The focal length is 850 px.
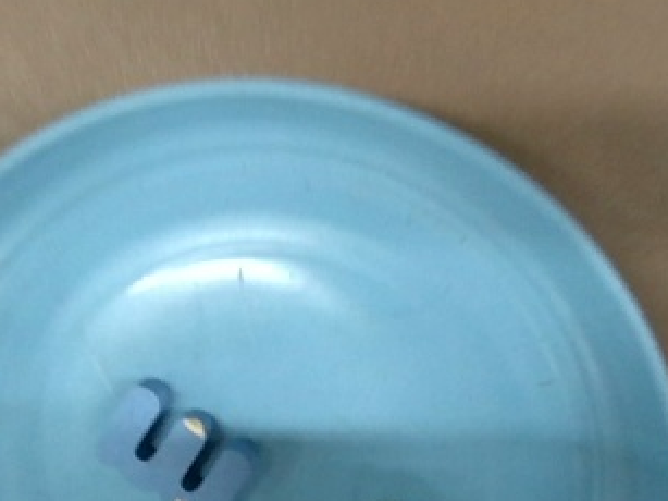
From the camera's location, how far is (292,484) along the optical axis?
21.6cm

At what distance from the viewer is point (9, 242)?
0.669 feet

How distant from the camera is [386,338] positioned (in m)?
0.209

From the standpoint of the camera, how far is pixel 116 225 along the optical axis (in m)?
0.207

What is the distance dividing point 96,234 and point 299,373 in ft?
0.200

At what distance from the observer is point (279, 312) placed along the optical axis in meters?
0.211

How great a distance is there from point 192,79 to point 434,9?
0.200ft

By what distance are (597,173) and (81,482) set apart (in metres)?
0.153

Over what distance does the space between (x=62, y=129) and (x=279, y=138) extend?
0.159ft

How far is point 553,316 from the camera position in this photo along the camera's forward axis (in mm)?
198

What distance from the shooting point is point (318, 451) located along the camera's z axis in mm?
214

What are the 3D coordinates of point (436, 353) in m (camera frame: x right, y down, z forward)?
(0.025, 0.026, 0.208)

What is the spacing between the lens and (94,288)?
0.212 meters

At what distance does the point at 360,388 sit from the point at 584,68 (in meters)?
0.094

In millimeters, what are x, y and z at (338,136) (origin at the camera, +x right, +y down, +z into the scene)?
(1, -26, 192)

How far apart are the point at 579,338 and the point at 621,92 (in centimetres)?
5.9

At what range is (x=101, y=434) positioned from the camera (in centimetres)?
21.8

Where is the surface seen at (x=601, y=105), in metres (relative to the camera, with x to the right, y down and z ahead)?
(0.063, -0.034, 0.203)
